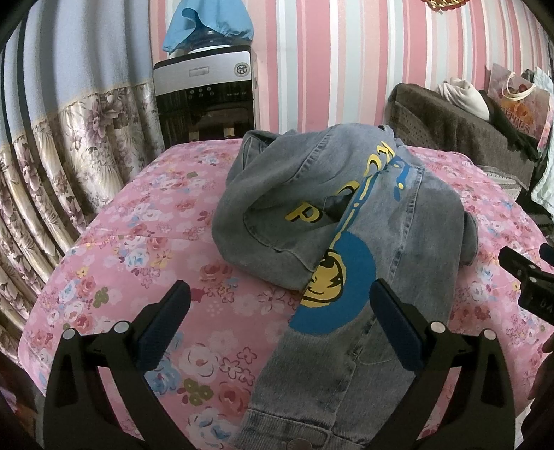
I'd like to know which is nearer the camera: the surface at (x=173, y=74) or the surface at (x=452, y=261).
The surface at (x=452, y=261)
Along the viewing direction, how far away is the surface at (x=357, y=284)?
168 millimeters
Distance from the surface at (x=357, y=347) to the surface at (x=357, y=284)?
53 millimeters
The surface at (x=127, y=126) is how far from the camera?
571 millimeters
